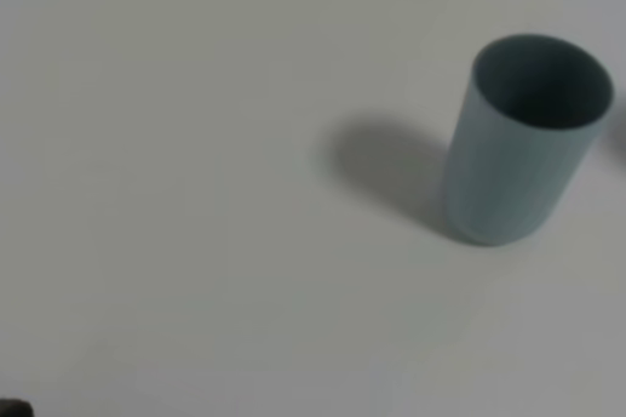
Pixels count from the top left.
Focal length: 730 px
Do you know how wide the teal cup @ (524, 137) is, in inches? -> 2.3 inches
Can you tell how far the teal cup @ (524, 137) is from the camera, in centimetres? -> 32.0 centimetres
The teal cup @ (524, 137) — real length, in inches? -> 4.1 inches
